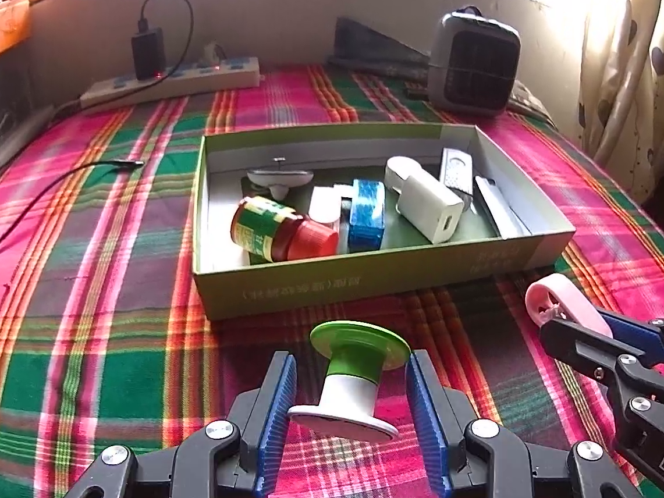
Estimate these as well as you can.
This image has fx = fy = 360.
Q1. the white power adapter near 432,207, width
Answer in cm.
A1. 4.6

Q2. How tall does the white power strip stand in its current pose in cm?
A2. 2.5

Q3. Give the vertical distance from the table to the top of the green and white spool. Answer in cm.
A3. 6.5

